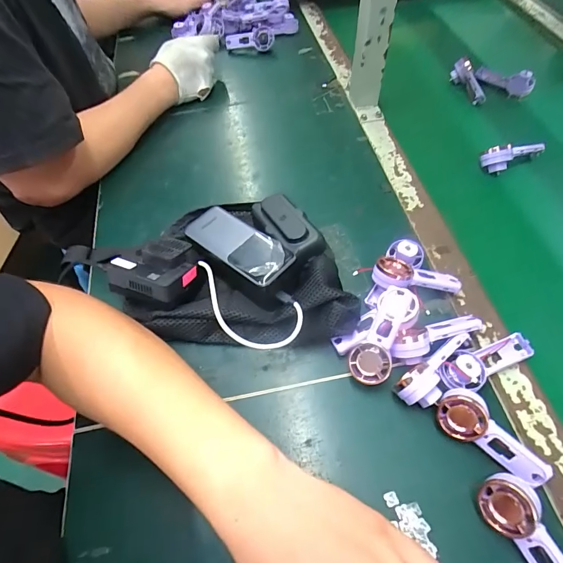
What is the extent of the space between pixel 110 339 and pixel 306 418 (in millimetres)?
189

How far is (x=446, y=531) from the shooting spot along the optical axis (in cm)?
29.8

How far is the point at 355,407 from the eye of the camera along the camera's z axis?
1.158 ft

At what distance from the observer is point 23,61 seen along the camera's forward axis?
378 millimetres

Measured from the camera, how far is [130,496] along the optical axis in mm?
317

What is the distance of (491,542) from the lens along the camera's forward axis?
29.0cm

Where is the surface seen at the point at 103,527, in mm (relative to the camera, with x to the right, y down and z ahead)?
(-150, 206, 308)

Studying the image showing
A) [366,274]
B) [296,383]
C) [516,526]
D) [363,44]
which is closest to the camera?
[516,526]

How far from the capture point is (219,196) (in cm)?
50.5

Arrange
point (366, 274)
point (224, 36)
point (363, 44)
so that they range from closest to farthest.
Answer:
1. point (366, 274)
2. point (363, 44)
3. point (224, 36)

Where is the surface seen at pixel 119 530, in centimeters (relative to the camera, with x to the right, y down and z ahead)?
(-13.5, 20.8, 30.6)

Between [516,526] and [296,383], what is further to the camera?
[296,383]

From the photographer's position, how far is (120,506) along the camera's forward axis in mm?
314

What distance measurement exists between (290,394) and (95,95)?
0.49 m

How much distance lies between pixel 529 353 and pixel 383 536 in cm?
23.3

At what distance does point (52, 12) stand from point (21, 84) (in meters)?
0.15

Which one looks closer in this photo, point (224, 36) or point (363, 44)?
point (363, 44)

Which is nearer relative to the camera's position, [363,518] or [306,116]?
[363,518]

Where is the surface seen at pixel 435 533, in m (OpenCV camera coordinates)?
(0.124, 0.203, 0.296)

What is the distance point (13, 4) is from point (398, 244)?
48.8 cm

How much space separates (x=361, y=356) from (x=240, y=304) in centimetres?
13.7

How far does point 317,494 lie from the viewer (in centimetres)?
24.4

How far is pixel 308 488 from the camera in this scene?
0.25 metres
